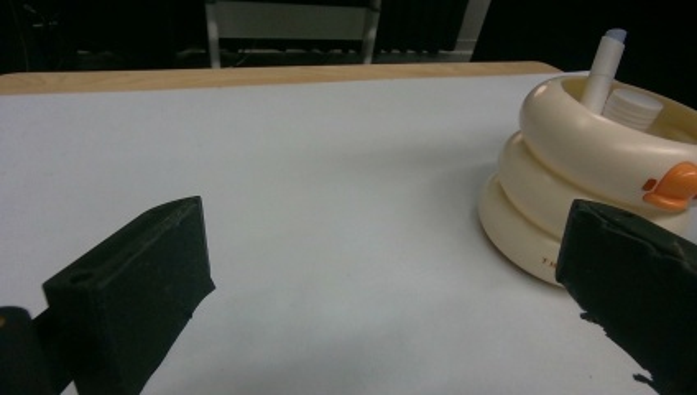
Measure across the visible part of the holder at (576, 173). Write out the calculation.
Physical size ≈ 12.8 cm
Edges: (505, 254), (672, 101)
Apparent size = sqrt((672 - 505)^2 + (254 - 101)^2) = 226 px
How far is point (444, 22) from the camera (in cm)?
248.7
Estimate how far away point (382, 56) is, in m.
2.402
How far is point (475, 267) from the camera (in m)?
0.217
